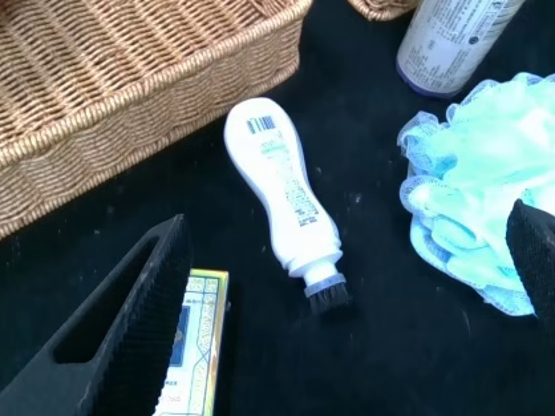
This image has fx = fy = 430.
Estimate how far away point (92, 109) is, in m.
0.233
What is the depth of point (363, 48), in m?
0.364
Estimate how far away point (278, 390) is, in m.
0.260
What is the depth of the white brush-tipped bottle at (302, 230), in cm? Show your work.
Physical size ≈ 14.8 cm
Edges: (244, 101), (336, 306)
Size in pixels = √((336 − 244)² + (306 − 101)²) = 225 px
Depth = focal length × physical size / size in pixels = 430 × 14.8 / 225 = 28.3 cm
